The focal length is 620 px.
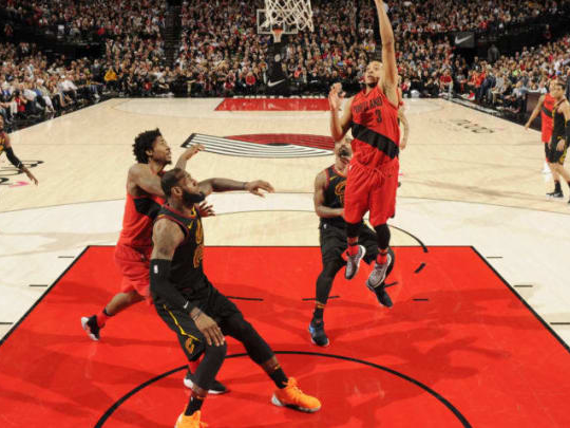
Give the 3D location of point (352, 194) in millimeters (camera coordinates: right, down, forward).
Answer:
(520, -148, 4837)

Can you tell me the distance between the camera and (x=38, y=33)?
2816 centimetres

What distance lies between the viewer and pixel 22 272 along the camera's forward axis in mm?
6117

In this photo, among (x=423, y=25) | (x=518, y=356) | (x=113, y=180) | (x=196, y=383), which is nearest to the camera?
(x=196, y=383)

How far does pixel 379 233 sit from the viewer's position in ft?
16.2

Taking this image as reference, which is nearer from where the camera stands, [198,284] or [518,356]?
[198,284]

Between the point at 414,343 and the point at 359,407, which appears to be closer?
the point at 359,407

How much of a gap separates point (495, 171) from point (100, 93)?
19.0m

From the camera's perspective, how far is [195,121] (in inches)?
689

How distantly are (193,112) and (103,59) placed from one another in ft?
32.7

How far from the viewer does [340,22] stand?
1163 inches

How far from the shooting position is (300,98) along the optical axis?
24512mm

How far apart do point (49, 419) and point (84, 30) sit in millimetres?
27763

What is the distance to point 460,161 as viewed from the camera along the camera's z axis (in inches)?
465

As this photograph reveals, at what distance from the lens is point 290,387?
12.0 feet

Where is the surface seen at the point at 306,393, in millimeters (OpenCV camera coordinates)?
(137, 1137, 3942)

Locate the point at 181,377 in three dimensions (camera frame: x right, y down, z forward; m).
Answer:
(-0.69, 1.08, 4.11)

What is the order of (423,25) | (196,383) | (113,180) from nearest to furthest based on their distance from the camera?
(196,383)
(113,180)
(423,25)

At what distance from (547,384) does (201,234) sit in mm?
2460

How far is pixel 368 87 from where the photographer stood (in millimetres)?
4796

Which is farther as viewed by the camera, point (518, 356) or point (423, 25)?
point (423, 25)

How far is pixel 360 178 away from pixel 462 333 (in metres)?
1.43

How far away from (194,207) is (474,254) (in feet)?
12.7
